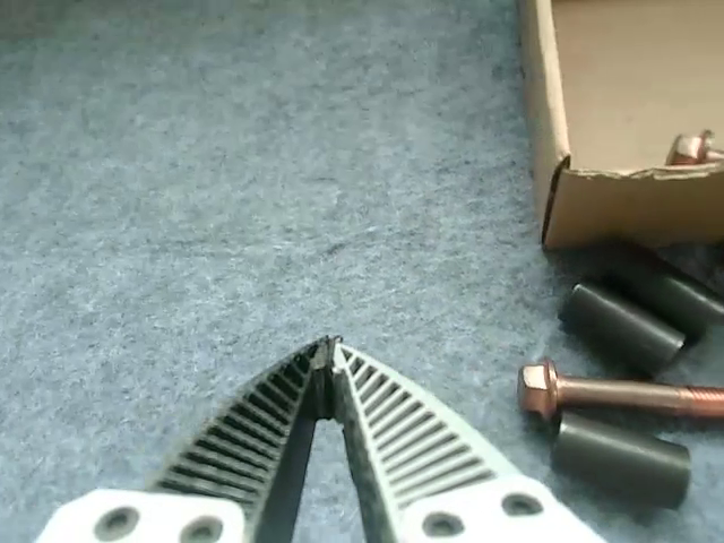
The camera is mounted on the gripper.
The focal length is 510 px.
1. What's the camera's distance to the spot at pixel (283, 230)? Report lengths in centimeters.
~22.3 cm
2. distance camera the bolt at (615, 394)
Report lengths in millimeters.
~154 mm
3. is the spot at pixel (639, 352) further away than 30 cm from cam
no
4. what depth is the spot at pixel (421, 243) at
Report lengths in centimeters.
~20.5 cm
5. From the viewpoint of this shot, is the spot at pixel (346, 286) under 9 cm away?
no
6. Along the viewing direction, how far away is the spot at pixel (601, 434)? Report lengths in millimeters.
~146 mm
